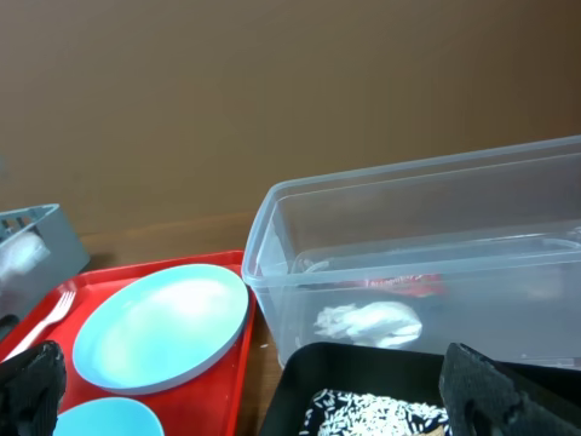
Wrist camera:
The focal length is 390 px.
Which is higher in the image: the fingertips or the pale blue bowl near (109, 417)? the fingertips
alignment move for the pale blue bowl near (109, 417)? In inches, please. 4.1 left, 6.9 down
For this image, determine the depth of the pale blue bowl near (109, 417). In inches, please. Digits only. 11.0
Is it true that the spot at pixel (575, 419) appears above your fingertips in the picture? no
